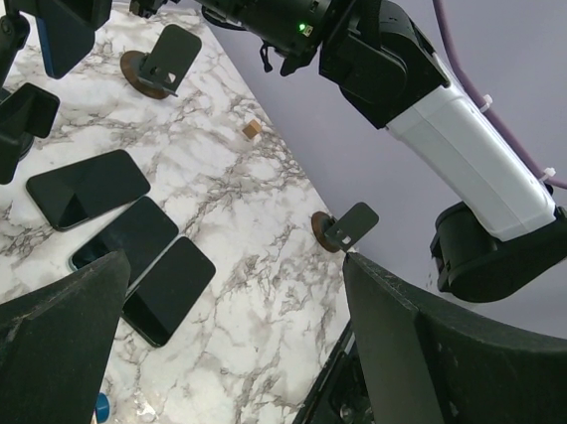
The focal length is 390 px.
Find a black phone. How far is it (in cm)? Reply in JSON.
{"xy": [143, 232], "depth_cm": 49.5}
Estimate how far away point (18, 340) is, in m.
0.08
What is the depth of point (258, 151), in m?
0.78
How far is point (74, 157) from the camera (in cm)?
48.4
